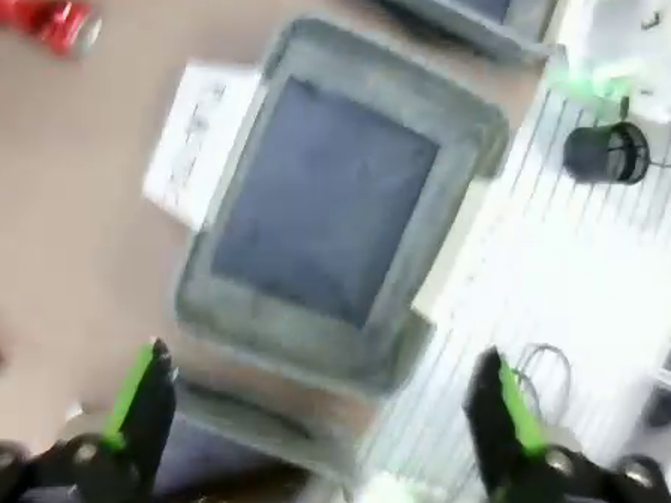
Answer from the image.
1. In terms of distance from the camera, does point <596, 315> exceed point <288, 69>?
Yep.
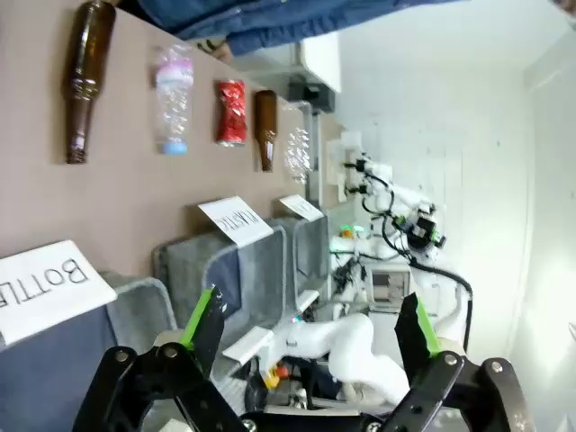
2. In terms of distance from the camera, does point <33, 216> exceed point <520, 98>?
Nope.
